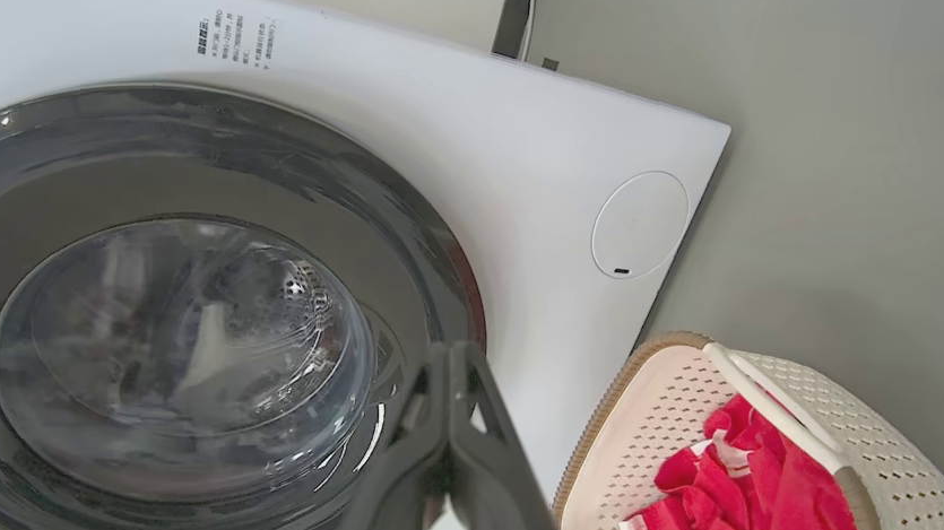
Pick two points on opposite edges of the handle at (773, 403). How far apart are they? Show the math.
True size ≈ 10.0 cm
Edges: (709, 343), (842, 467)
Size in the image = √((842 - 709)² + (467 - 343)²) = 182 px
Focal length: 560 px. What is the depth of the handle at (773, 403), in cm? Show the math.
Distance from the camera = focal length × true size / size in the image = 560 × 10.0 / 182 = 30.8 cm
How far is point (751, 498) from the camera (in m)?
0.455
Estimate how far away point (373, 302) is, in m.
0.441
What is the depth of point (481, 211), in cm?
44.6
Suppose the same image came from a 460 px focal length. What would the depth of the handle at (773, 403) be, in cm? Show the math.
Distance from the camera = focal length × true size / size in the image = 460 × 10.0 / 182 = 25.3 cm
